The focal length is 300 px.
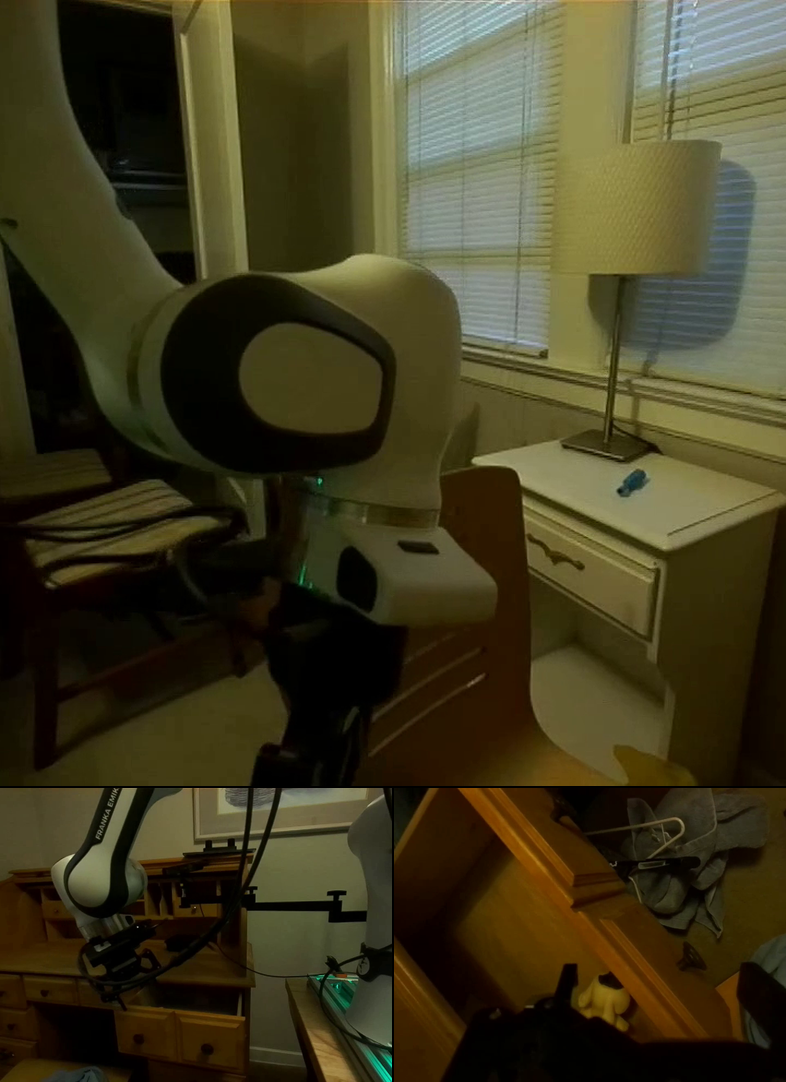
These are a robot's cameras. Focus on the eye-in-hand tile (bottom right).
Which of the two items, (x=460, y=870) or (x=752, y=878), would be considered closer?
(x=460, y=870)

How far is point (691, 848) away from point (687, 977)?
507 mm

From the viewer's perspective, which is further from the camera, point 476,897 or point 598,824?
point 598,824

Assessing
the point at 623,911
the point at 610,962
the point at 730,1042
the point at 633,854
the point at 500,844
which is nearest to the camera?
the point at 730,1042

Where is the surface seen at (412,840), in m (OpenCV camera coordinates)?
(-0.161, -0.085, 0.281)

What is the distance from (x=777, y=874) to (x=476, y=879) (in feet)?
2.404

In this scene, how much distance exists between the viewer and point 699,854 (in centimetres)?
69.5

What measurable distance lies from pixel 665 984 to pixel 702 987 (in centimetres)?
9.8

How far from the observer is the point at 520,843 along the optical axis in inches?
8.79

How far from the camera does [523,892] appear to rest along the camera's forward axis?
376 millimetres

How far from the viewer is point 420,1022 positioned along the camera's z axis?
0.843 feet

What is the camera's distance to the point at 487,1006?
1.468 feet

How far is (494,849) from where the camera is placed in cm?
37.4

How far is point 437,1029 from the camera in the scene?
254mm

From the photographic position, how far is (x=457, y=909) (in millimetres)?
423

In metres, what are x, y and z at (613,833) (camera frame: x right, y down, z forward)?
(0.066, -0.285, 0.840)

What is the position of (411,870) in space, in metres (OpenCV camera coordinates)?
(-0.182, -0.066, 0.316)

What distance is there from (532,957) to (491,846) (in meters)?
0.146

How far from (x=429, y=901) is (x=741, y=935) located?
0.769m

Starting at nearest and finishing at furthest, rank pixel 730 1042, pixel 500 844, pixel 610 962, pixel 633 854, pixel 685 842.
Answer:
1. pixel 730 1042
2. pixel 610 962
3. pixel 500 844
4. pixel 685 842
5. pixel 633 854

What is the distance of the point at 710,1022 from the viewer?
0.794 ft

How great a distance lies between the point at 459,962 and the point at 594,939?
0.996 ft

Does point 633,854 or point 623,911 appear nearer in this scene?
point 623,911
